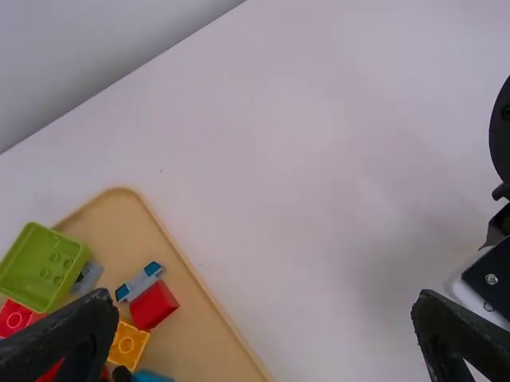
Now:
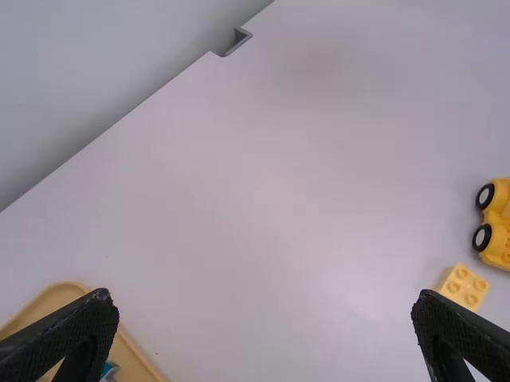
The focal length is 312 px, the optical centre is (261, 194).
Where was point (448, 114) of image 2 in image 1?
out of view
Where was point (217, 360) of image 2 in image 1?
[254, 280]
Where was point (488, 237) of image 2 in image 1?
out of view
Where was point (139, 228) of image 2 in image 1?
[194, 149]
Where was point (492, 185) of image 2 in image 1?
out of view
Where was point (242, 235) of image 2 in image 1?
[292, 172]
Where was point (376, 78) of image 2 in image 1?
[459, 33]
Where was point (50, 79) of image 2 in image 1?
out of view
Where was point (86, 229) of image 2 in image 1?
[143, 142]
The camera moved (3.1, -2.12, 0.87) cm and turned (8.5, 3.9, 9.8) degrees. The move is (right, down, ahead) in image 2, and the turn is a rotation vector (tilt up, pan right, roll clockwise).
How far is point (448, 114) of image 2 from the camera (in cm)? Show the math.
In image 1: out of view, so can't triangulate
Depth by eye ≈ 38.6 cm
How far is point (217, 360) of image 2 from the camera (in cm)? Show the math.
In image 1: (254, 280)
Lens distortion: small
Corrected for the turn = (254, 280) rotated by (-8.5, -3.9, -9.8) degrees = (252, 334)
Parallax in x = 252 - 217 = 35 px
Pixels from centre = 252 - 261 = -9 px
Depth = (focal length * move right - pixels from centre * move ahead) / parallax = (312 * 3.1 - (-9) * 0.87) / 35 = (967.2 - (-7.83)) / 35 = 975.03 / 35 = 27.9 cm
